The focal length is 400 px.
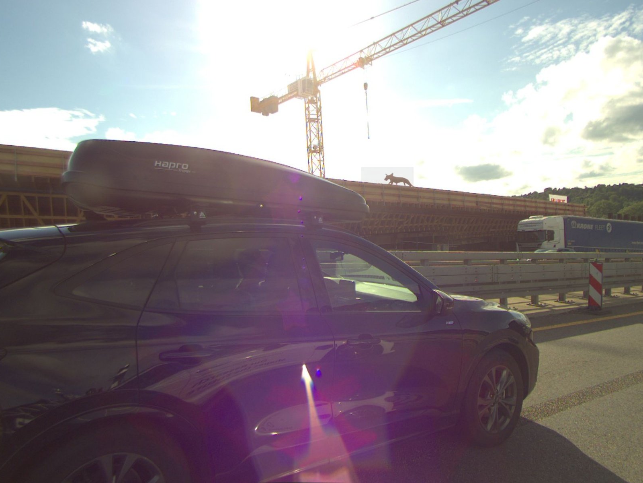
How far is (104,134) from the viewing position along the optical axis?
208cm

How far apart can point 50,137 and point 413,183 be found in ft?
99.5

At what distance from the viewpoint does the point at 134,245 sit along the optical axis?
6.38 ft

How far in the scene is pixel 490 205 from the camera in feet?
118

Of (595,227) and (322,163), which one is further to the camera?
(322,163)

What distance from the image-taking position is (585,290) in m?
10.1

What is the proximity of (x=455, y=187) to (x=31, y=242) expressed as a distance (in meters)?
34.7

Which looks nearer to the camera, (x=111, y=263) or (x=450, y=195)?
(x=111, y=263)

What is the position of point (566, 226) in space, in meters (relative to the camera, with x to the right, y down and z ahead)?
(19.23, -1.10, 32.14)

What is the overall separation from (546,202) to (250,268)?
4554cm

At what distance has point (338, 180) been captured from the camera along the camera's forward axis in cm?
2670

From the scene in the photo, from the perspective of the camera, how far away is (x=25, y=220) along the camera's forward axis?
5.84ft

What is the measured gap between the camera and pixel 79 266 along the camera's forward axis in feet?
5.73

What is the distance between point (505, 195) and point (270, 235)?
39318 mm

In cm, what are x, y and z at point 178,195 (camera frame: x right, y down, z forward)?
(-84, -26, 229)

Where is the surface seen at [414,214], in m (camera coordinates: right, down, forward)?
(8.39, -2.35, 36.43)

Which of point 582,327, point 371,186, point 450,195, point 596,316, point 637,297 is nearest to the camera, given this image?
point 582,327

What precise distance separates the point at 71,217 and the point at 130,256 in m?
0.34

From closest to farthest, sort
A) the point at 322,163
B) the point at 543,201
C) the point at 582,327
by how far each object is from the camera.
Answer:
the point at 582,327
the point at 543,201
the point at 322,163

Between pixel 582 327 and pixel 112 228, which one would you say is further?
pixel 582 327

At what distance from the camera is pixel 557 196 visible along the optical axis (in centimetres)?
4251

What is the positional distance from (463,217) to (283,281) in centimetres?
3730

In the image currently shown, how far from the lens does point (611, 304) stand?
416 inches
